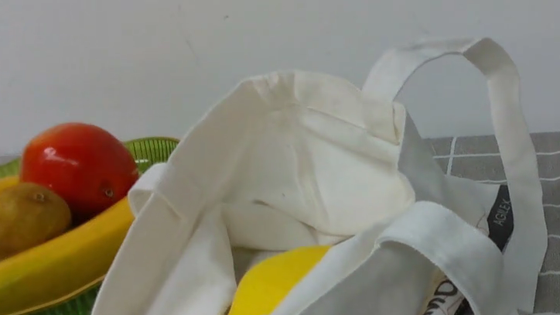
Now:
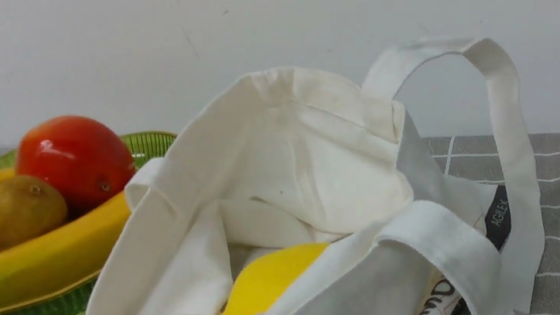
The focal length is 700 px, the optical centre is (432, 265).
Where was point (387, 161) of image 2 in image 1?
[389, 162]
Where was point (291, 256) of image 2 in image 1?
[293, 259]
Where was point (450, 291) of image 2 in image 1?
[453, 291]
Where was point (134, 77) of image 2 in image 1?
[136, 82]
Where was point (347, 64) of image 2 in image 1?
[348, 66]
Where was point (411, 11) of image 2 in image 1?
[410, 13]
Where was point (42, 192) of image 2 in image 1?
[46, 199]
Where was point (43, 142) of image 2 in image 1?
[47, 150]
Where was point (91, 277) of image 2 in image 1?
[96, 282]
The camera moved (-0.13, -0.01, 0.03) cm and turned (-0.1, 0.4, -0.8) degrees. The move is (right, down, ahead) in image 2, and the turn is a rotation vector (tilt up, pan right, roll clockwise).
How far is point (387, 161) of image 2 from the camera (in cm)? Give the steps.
Same point in image 1: (389, 162)
Lens distortion: small
With the camera's turn undone = (389, 162) rotated by (0.1, -0.4, 0.8) degrees = (386, 160)
Shift in x = 386 - 387 = -1 px, too small to triangulate
Depth by eye ≈ 42.3 cm
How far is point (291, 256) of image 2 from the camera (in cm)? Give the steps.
Same point in image 1: (293, 259)
Lens distortion: small
With the camera's turn undone = (293, 259) rotated by (0.1, -0.4, 0.8) degrees = (288, 256)
Shift in x = 288 - 291 = -3 px, too small to triangulate
Depth by eye ≈ 33.2 cm
